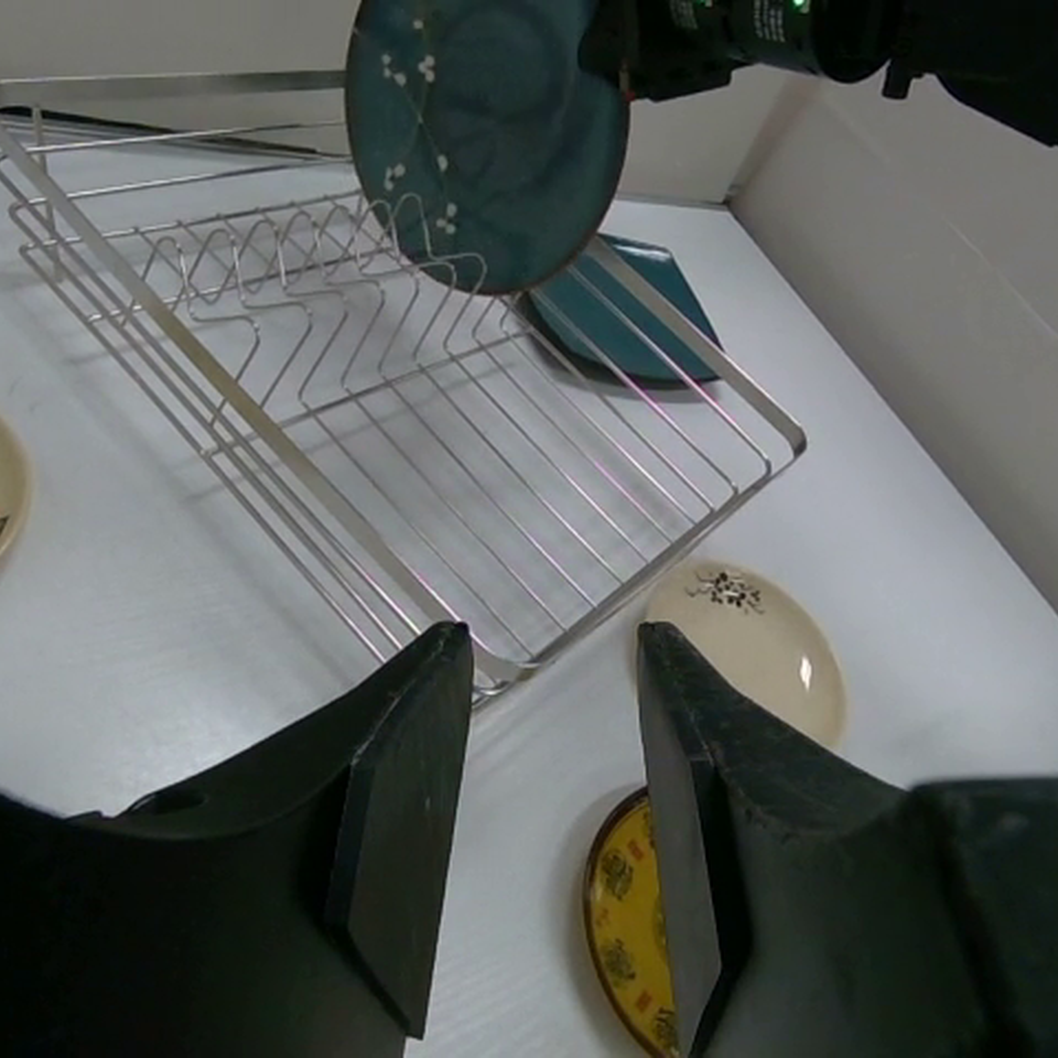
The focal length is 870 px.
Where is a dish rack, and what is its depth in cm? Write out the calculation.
Pixel: (441, 468)
Edge pixels: (183, 76), (630, 599)
Apparent span = sqrt((630 - 183)^2 + (599 - 76)^2) = 688 px
Actual span: about 41.3 cm
Distance from the camera = focal length * actual span / apparent span = 870 * 41.3 / 688 = 52.2 cm
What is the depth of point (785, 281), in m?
0.950
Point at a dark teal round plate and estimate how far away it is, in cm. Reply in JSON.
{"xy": [486, 142], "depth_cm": 50.7}
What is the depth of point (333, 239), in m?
0.644
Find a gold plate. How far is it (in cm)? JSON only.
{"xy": [624, 920], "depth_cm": 41.8}
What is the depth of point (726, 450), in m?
0.706
